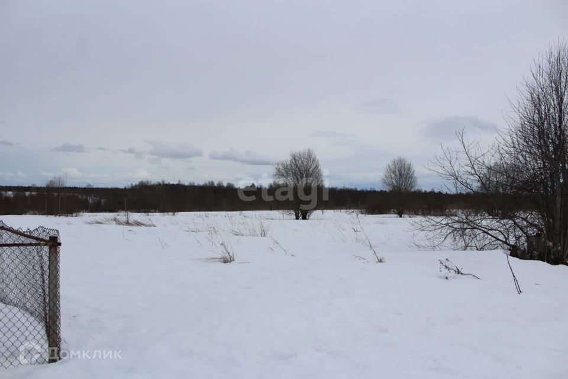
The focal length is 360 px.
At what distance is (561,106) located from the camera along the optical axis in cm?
791

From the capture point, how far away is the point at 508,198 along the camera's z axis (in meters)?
8.65

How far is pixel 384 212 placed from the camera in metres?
37.2

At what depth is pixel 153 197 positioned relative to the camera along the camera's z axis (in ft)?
205

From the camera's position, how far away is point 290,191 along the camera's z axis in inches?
1152

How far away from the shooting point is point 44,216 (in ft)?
82.7

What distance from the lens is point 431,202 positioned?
17516 millimetres

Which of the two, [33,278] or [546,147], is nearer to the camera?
[33,278]

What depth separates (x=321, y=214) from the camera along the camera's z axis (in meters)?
34.8

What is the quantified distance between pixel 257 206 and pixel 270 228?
31000mm

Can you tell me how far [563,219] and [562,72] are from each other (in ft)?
10.7

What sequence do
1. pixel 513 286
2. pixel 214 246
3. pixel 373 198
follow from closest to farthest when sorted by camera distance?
1. pixel 513 286
2. pixel 214 246
3. pixel 373 198

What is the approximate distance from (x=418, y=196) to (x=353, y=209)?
31.0ft

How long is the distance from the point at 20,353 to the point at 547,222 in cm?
984

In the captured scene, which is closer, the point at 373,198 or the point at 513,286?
the point at 513,286

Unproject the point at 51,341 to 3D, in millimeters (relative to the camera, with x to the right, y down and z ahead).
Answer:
(-2284, 1499, 3518)

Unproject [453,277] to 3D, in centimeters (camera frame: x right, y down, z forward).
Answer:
(281, 146, 593)

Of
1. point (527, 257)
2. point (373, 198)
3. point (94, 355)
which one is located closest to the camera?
point (94, 355)

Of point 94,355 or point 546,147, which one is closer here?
point 94,355

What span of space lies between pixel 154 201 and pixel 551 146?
5504 centimetres

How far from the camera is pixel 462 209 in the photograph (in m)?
9.40

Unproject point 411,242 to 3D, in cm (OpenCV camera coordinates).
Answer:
(423, 176, 1186)

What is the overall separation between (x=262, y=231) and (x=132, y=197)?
56809 millimetres
